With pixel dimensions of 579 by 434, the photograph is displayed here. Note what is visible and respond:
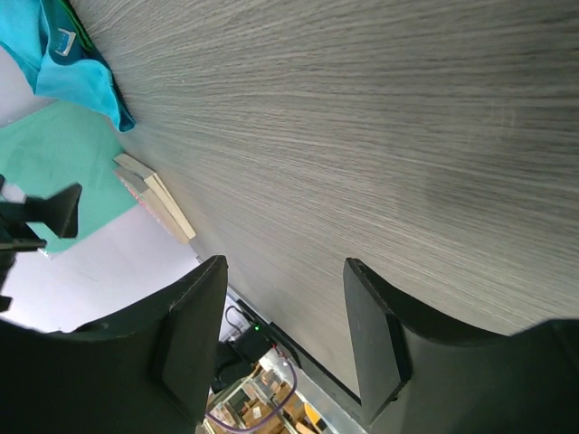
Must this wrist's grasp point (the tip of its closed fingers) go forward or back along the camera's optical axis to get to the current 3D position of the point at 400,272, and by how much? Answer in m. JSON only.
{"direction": "forward", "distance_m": 0.044}

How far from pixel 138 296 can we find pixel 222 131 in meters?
0.737

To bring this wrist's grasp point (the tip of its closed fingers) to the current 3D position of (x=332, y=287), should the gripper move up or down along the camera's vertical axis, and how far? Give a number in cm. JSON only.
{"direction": "down", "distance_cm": 4.1}

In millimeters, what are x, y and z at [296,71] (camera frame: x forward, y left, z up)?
(154, -2, 63)

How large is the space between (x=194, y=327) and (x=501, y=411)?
0.249ft

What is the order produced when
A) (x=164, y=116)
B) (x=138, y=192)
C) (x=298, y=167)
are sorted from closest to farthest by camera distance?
(x=298, y=167)
(x=164, y=116)
(x=138, y=192)

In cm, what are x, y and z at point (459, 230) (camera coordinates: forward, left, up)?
(13.8, -6.6, -0.5)

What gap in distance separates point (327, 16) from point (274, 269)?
0.302m

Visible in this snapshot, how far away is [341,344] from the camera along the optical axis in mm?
376

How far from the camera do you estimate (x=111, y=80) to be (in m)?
0.404

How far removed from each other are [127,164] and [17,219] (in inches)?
9.60

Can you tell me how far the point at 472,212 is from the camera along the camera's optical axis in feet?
0.420

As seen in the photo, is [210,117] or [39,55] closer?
[210,117]

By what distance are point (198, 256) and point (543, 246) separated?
835 mm

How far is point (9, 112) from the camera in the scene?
2.011ft

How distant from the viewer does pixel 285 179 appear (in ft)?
0.755

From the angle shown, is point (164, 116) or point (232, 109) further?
point (164, 116)

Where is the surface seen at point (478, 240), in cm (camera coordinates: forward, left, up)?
(13.4, -7.1, -0.9)

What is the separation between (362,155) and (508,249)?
68 mm

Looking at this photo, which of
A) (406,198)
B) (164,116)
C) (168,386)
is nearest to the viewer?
(168,386)

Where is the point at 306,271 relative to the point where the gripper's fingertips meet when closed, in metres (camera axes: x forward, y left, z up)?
(0.166, -0.016, -0.031)

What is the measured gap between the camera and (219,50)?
0.192 metres

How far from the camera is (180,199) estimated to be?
57.1cm

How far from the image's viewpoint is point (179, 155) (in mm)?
400

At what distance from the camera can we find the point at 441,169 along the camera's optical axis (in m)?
0.126

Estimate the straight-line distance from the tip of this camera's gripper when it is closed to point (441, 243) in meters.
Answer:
0.068
